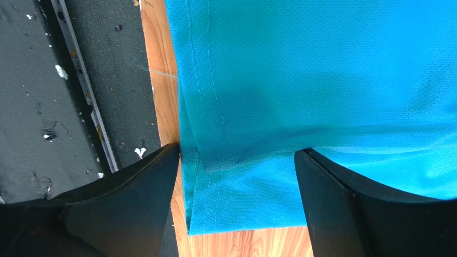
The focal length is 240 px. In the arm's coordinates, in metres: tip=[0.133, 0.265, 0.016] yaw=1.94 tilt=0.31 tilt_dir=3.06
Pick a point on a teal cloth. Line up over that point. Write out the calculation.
Teal cloth: pixel (332, 69)
Spot straight below the gripper: (235, 148)
Gap right in the picture ~ 0.050 m
Gap up in the picture ~ 0.051 m
Picture right, in the arm's axes = (cos(yaw), sin(yaw)) = (cos(1.94), sin(1.94)) = (-0.361, 0.933)
Picture up, in the arm's axes = (-sin(yaw), cos(yaw)) = (-0.933, -0.361)
Move = gap right * picture right + gap up * picture up = 0.050 * (-0.361, 0.933) + 0.051 * (-0.933, -0.361) = (-0.066, 0.028) m
New position = tip + move = (0.133, 0.265) + (-0.066, 0.028) = (0.067, 0.293) m
Length of the move = sqrt((-0.066)**2 + 0.028**2) = 0.072 m
Lined up before the move (within 0.02 m)? 0.072 >= 0.02, so no
